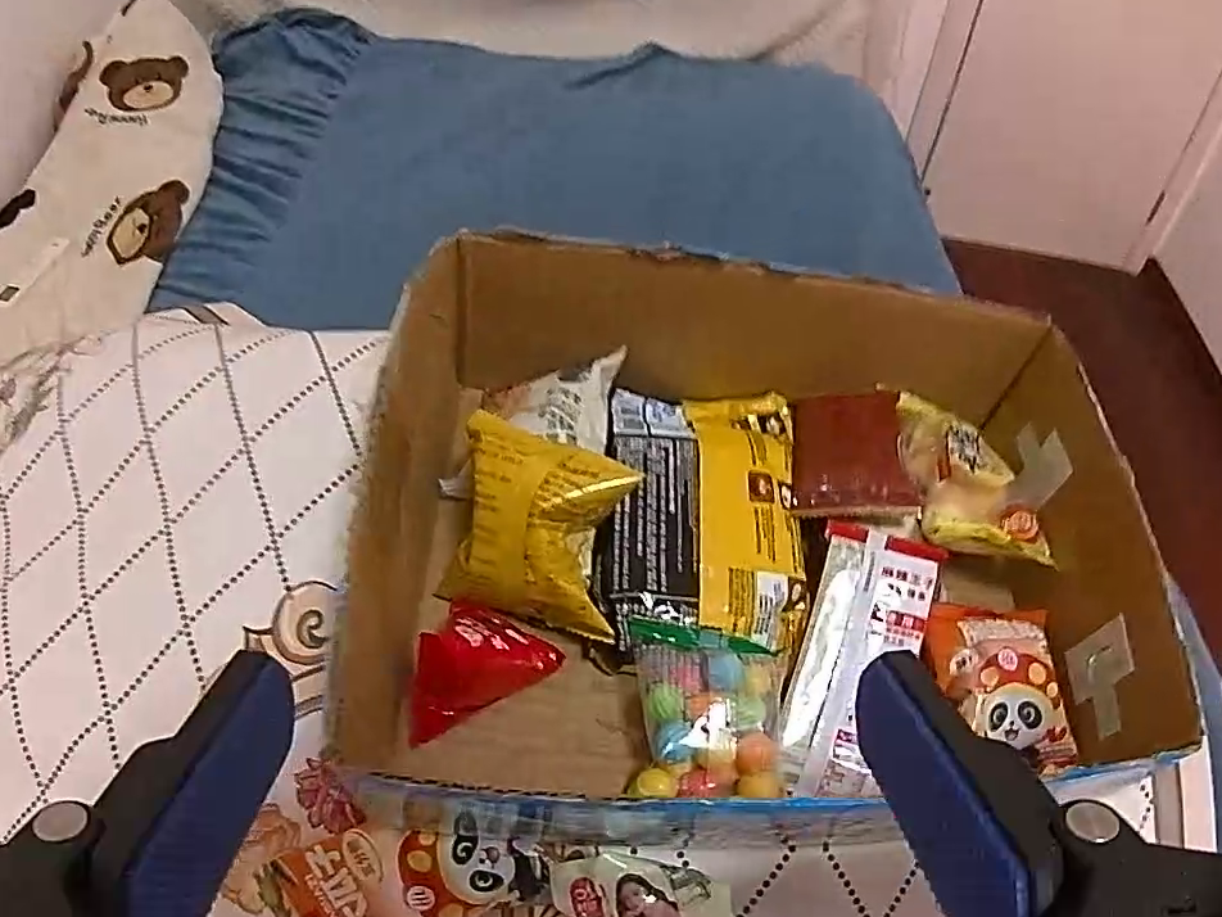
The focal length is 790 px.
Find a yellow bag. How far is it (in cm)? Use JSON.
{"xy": [541, 529], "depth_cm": 29.9}
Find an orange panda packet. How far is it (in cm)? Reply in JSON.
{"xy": [374, 915], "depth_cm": 26.5}
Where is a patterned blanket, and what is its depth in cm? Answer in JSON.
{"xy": [78, 542], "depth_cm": 35.1}
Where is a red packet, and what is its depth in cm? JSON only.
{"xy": [470, 677], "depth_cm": 28.6}
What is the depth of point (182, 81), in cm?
107.8
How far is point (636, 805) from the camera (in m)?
0.21
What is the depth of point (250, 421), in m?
0.39
